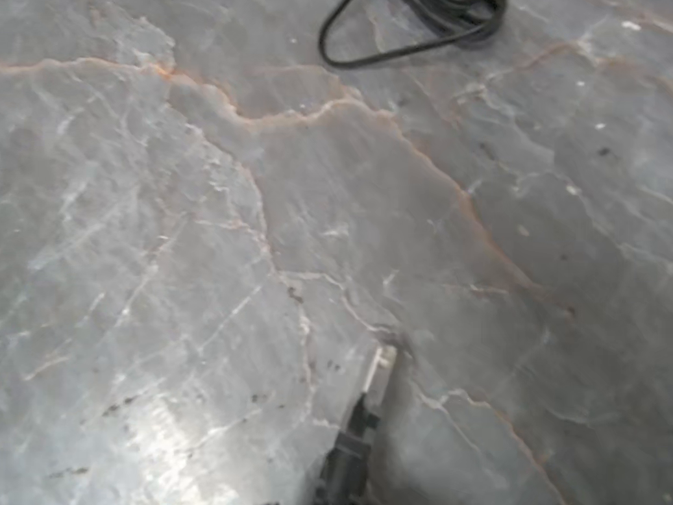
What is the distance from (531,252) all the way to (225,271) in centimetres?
8.8

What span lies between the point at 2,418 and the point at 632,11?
22.6cm

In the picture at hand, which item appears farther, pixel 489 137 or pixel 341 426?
pixel 489 137

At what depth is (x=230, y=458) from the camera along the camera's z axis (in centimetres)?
11.2

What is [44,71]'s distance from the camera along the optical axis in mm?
157

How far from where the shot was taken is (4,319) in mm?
128

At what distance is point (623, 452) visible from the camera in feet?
0.356

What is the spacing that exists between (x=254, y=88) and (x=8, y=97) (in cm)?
8.9

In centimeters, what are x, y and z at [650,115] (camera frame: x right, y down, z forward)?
(9.4, -3.8, 13.7)

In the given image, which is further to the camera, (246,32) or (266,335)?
(246,32)

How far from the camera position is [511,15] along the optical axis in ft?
0.499

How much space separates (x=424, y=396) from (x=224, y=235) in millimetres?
72

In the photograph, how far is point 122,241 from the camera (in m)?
0.134

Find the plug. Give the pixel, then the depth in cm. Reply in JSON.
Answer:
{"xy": [353, 454], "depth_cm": 10.5}

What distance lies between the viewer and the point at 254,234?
5.21 inches

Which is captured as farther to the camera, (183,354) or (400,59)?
(400,59)

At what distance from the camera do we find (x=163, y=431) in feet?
0.378

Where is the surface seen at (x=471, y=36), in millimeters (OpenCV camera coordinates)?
(43, -66, 148)
